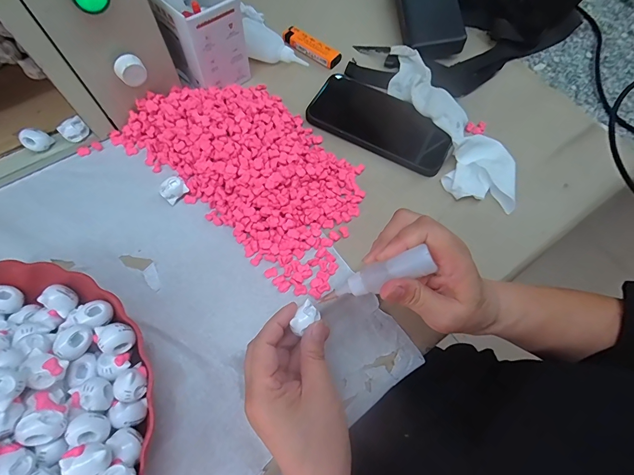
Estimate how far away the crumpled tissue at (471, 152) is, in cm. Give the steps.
Edge pixels: (392, 78), (513, 211)
True size across the line of sight ≈ 20.1 cm
Size in pixels = √((513 - 392)² + (211 - 78)²) = 180 px
Focal length ≈ 350 px
Distance = focal length × true size / size in pixels = 350 × 20.1 / 180 = 39.1 cm
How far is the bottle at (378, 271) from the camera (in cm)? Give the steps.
Edge pixels: (320, 300), (433, 260)
True size across the line of sight ≈ 8.7 cm
Size in pixels = √((433 - 320)² + (300 - 260)²) = 120 px
Distance = focal length × true size / size in pixels = 350 × 8.7 / 120 = 25.4 cm
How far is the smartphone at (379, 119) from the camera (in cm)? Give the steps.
Edge pixels: (316, 94), (447, 155)
True size across the line of sight ≈ 16.5 cm
Size in pixels = √((447 - 316)² + (155 - 94)²) = 145 px
Distance = focal length × true size / size in pixels = 350 × 16.5 / 145 = 39.8 cm
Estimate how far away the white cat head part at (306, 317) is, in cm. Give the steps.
Edge pixels: (290, 329), (316, 308)
True size across the line of sight ≈ 2.6 cm
Size in pixels = √((316 - 290)² + (329 - 308)²) = 33 px
Distance = focal length × true size / size in pixels = 350 × 2.6 / 33 = 27.6 cm
